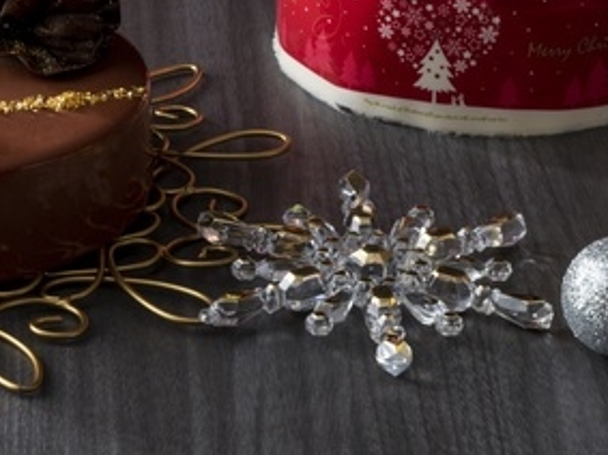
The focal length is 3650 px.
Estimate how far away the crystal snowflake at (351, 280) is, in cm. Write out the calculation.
Edges: (197, 229), (553, 320)
Real span ~ 11.6 cm
Apparent span = sqrt((553 - 197)**2 + (320 - 229)**2) = 367 px
Distance from the camera = focal length * real span / apparent span = 3650 * 11.6 / 367 = 115.4 cm
